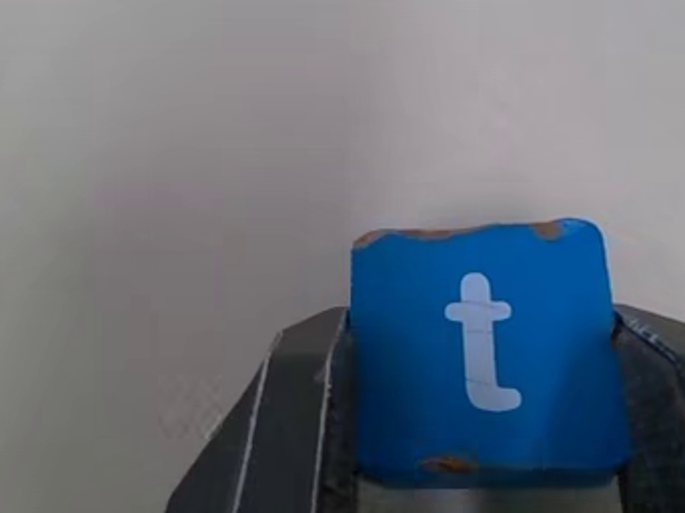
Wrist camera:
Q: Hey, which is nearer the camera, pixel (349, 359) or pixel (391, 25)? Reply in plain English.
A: Pixel (349, 359) sits closer.
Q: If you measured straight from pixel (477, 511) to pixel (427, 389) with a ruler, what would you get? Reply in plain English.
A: Approximately 1.8 centimeters.
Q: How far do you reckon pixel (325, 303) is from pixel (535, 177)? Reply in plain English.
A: Somewhere around 3.9 centimeters.
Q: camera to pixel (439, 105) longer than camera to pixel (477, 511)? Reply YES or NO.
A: YES
